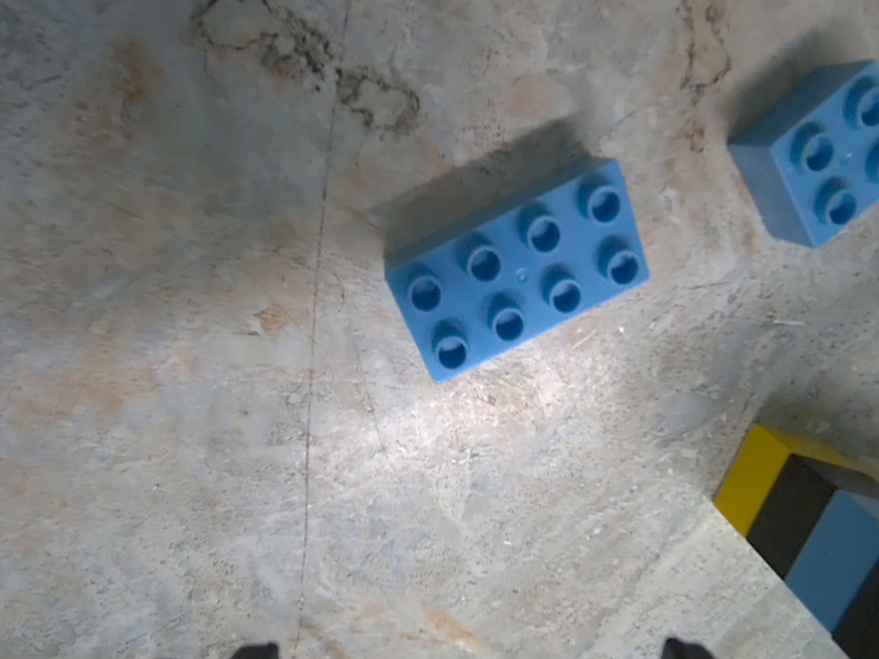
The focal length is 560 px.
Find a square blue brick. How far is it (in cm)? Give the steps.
Position in the image: (822, 158)
Edge pixels: (785, 98), (868, 207)
Size in pixels = √((868 − 785)² + (207 − 98)²) = 137 px
Real size ≈ 3.5 cm
Depth = focal length × real size / size in pixels = 560 × 3.5 / 137 = 14.3 cm
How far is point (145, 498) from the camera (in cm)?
16.8
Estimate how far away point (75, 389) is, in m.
0.15
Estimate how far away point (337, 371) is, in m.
0.16
